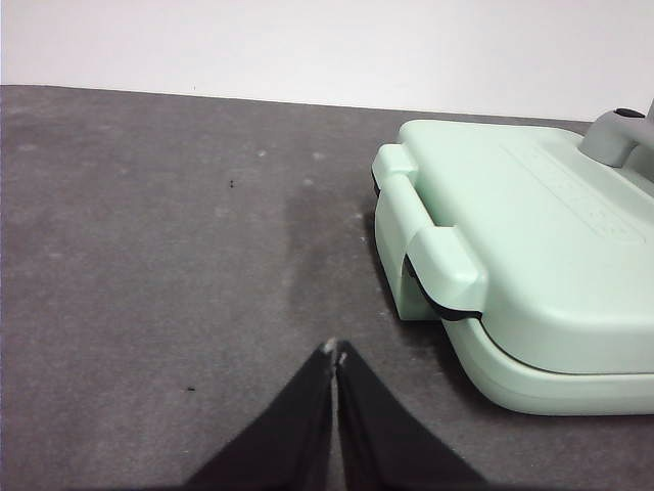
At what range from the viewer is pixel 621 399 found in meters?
0.228

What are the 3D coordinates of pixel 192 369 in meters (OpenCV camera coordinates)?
(-0.080, 0.070, 0.262)

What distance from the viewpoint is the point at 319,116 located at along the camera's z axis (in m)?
0.651

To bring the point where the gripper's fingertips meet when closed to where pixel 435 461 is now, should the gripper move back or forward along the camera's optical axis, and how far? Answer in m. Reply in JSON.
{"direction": "back", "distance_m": 0.052}

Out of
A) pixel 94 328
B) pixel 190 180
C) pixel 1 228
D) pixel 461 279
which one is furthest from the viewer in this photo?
pixel 190 180

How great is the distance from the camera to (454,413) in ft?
0.830

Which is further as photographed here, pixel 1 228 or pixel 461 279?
pixel 1 228

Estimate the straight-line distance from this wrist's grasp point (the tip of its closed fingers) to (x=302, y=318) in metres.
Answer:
0.183

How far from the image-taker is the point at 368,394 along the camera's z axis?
9.1 centimetres

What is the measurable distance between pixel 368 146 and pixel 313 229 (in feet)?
0.694

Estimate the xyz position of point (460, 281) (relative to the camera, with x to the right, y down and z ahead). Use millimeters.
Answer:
(61, 18, 227)

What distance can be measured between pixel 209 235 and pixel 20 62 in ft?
1.522

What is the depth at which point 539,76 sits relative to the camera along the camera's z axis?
2.343ft

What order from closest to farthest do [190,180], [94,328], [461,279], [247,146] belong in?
1. [461,279]
2. [94,328]
3. [190,180]
4. [247,146]

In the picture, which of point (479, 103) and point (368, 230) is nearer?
point (368, 230)

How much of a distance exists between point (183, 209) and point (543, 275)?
0.979ft

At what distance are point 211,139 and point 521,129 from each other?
33.8 centimetres

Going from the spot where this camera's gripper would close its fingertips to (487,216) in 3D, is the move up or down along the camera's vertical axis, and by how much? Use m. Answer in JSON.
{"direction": "up", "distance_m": 0.046}

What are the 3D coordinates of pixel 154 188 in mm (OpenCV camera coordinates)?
(-166, -53, 429)

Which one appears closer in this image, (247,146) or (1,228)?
(1,228)

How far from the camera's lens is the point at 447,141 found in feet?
1.163

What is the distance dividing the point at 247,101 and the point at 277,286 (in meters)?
0.427

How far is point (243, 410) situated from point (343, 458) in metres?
0.058

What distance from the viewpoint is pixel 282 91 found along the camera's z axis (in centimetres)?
68.1

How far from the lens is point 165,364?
10.34 inches

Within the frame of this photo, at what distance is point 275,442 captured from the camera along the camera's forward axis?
7.6 cm

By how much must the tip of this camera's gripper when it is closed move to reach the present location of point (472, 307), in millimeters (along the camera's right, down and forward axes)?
(67, 1, 107)
